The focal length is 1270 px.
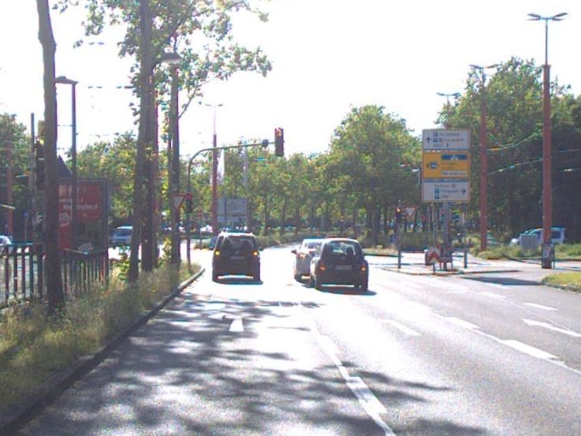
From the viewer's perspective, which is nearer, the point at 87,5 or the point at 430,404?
the point at 430,404

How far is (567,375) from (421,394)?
2.95 m

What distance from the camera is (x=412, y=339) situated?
784 inches

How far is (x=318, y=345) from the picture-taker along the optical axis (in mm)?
18536

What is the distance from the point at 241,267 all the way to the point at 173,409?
1315 inches

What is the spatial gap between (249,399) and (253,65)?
37232 mm

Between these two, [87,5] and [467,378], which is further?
[87,5]

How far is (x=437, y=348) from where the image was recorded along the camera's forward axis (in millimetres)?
18631

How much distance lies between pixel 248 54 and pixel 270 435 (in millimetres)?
40446

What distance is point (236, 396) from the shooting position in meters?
12.5

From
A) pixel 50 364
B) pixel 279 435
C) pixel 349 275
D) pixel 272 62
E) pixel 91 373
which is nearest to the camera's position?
pixel 279 435

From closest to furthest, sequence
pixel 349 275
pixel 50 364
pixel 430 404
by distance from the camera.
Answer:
pixel 430 404 → pixel 50 364 → pixel 349 275

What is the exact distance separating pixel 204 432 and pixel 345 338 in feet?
33.0

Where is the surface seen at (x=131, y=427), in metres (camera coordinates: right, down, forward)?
(-1.29, 1.63, 10.30)

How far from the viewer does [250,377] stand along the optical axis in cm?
1414

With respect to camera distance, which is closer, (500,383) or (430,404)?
(430,404)

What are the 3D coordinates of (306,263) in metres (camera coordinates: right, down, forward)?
(0.55, 1.55, 45.15)

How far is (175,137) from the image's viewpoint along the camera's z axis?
51.3 metres

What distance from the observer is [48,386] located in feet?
38.3

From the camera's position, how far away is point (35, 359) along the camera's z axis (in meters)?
13.5

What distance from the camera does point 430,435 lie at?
1025cm

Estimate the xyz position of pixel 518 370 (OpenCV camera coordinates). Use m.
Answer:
(2.78, 1.78, 15.53)

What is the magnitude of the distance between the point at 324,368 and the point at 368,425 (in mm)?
4547
